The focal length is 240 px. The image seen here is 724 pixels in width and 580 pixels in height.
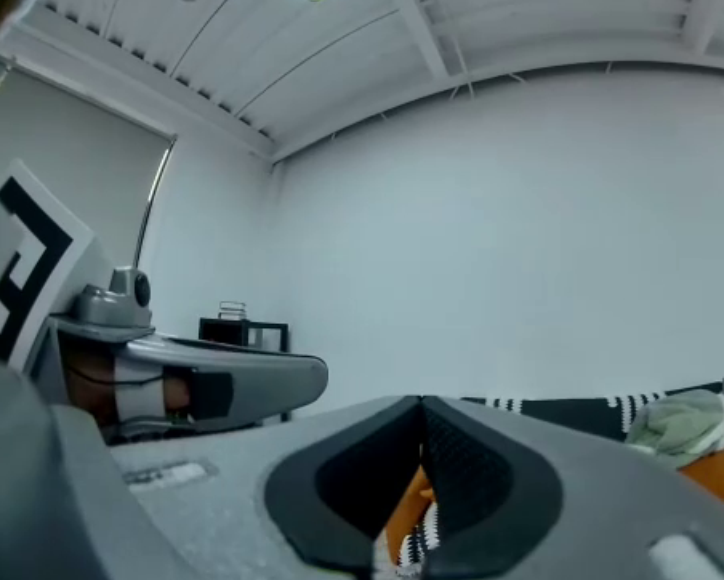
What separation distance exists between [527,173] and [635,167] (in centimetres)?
62.8

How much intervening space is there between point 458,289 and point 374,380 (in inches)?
29.76

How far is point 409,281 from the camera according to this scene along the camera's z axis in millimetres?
1395

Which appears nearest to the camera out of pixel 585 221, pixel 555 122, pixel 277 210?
pixel 585 221

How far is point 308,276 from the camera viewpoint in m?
1.91

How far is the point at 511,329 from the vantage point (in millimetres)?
1025

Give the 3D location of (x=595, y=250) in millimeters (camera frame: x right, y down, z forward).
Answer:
(1100, -181, 808)

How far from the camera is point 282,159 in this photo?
2.41 metres

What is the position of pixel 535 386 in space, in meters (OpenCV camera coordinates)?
(0.800, 0.484, 0.918)

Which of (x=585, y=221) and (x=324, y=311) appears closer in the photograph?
(x=585, y=221)

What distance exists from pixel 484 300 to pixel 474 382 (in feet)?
1.40

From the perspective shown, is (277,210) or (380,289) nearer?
(380,289)

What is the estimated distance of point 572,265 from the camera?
0.87m

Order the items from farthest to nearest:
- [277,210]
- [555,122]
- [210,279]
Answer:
[277,210], [210,279], [555,122]

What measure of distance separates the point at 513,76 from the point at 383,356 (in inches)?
81.26

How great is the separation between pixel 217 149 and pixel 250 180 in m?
0.43

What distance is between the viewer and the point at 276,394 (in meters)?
0.12

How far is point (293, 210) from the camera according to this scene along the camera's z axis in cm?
216.7

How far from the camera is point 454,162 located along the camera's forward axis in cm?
131.3

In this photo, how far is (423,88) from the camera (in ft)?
4.39

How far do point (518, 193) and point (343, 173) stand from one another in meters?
1.34

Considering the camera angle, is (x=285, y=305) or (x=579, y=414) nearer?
(x=579, y=414)

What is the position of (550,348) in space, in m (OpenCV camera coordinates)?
(0.866, 0.295, 0.903)
